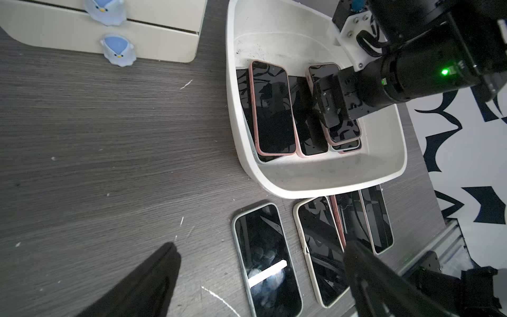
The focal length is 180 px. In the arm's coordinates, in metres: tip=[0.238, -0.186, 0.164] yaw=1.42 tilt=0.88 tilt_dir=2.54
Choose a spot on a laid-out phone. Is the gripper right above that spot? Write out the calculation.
Laid-out phone: at (267, 271)
Where the gripper would land: (202, 229)
Gap right in the image ≈ 0.089 m
Gap up in the image ≈ -0.054 m
Image right, in the arm's axes = (cos(yaw), sin(yaw)) = (cos(1.42), sin(1.42)) = (0.150, 0.989)
Image up, in the arm's axes = (-sin(yaw), cos(yaw)) = (-0.989, 0.150)
Move = gap right × image right + gap up × image up = 0.089 × (0.150, 0.989) + (-0.054) × (-0.989, 0.150) = (0.067, 0.080) m
New position = tip + move = (0.238, -0.186) + (0.067, 0.080) = (0.305, -0.106) m
Distance to move = √(0.067² + 0.080²) = 0.104 m
Lined up (within 0.02 m)? 0.104 ≥ 0.02, so no
